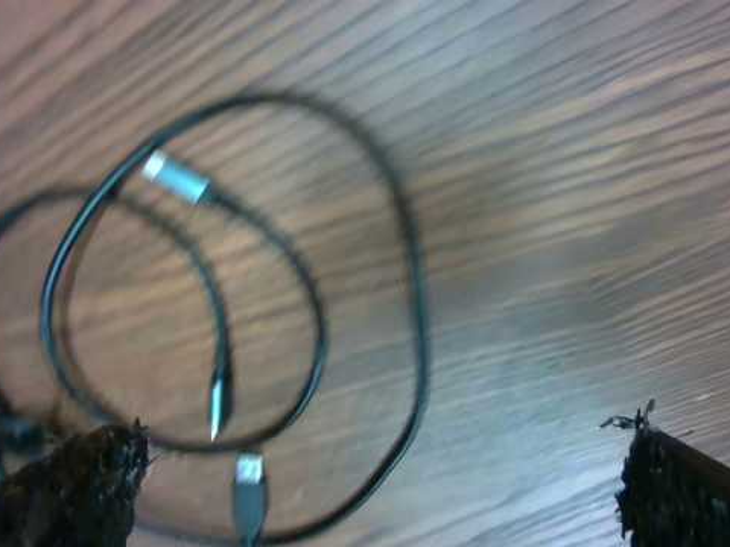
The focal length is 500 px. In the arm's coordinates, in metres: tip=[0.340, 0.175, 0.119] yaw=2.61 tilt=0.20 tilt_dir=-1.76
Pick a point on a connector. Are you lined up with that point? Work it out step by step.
Connector: at (172, 175)
Spot straight below the gripper: (410, 283)
Error right in the image ≈ -0.102 m
Error up in the image ≈ 0.047 m
Image right, in the arm's axes = (cos(yaw), sin(yaw)) = (cos(2.61), sin(2.61)) = (-0.862, 0.507)
Image up, in the arm's axes = (-sin(yaw), cos(yaw)) = (-0.507, -0.862)
Move = error right × image right + error up × image up = -0.102 × (-0.862, 0.507) + 0.047 × (-0.507, -0.862) = (0.064, -0.092) m
Target = tip + move = (0.340, 0.175) + (0.064, -0.092) = (0.404, 0.083) m
Length of the move = √(0.064² + (-0.092)²) = 0.112 m
Lined up (within 0.02 m)? 0.112 ≥ 0.02, so no
